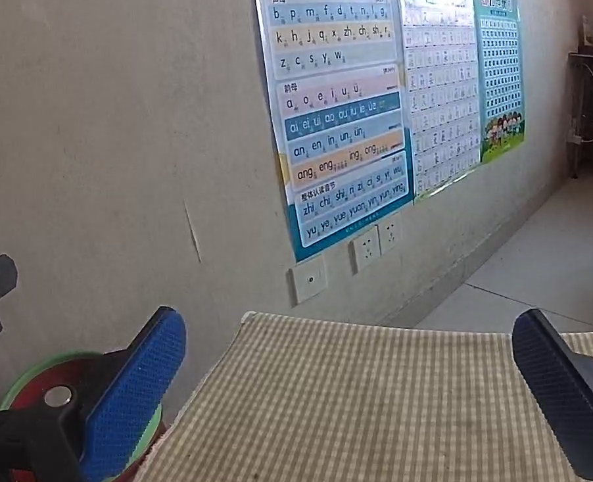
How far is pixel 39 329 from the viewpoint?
1.756ft

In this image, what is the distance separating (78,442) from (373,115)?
87.9 cm

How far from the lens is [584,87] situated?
1.756 meters

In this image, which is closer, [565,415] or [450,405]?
[565,415]

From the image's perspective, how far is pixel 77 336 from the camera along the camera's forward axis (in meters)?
0.579

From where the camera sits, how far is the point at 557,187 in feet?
6.009

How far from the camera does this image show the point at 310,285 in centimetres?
87.1

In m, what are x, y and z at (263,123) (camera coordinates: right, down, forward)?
(-0.061, -0.206, 0.694)

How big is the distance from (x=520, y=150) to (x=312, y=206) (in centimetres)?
108.8

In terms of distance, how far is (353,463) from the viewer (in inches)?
13.44

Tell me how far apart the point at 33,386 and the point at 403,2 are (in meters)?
1.056

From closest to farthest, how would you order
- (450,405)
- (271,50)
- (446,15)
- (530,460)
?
(530,460)
(450,405)
(271,50)
(446,15)

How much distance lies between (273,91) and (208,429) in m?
0.553

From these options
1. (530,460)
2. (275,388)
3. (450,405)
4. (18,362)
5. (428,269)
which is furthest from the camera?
(428,269)

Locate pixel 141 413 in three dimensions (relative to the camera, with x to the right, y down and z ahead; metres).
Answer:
(-0.039, 0.043, 0.088)

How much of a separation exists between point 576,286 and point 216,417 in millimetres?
1262

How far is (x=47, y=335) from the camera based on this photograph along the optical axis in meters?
0.547

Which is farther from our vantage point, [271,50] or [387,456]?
[271,50]

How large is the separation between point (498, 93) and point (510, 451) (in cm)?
124.7

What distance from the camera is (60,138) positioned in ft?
1.615

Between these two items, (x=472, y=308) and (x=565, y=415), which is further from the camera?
(x=472, y=308)

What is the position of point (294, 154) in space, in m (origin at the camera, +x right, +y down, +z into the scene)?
(-0.004, -0.164, 0.757)

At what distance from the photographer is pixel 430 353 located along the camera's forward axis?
454 mm
